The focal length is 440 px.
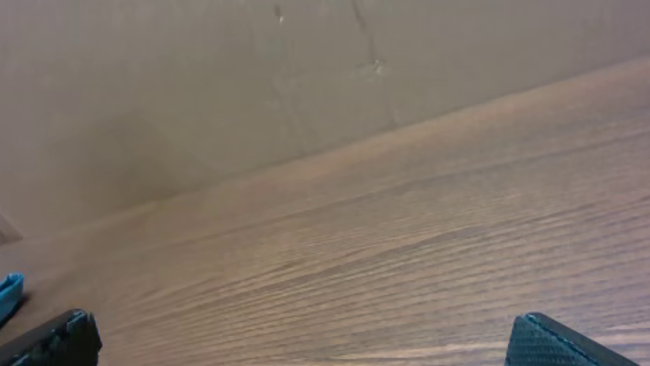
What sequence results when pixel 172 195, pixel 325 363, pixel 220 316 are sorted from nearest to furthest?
pixel 325 363, pixel 220 316, pixel 172 195

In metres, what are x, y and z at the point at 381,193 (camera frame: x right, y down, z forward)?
(0.063, 0.011, 0.502)

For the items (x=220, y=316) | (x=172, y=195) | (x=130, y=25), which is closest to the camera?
(x=220, y=316)

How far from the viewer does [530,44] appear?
0.551 metres

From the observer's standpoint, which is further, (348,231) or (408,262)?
(348,231)

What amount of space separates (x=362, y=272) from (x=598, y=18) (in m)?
0.414

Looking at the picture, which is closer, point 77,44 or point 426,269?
point 426,269

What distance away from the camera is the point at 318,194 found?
0.559 meters

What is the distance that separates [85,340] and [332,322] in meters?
0.289

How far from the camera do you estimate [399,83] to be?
0.604 metres

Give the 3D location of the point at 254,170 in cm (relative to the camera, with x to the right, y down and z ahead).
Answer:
(-11.5, -2.1, 71.4)

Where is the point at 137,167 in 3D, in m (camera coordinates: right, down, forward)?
(-0.327, -0.027, 0.755)

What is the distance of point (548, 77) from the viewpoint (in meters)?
0.567

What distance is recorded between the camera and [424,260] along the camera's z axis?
383 mm

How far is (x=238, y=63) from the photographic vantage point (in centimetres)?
62.7

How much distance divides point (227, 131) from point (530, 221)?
46.4 centimetres

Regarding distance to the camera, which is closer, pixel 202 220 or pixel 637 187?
pixel 637 187

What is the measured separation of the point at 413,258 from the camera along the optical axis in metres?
0.388

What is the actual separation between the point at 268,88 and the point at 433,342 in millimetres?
441

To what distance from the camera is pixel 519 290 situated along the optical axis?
318 mm

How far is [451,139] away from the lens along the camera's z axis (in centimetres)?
54.2

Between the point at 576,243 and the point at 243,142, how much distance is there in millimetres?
488

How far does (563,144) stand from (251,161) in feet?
1.439
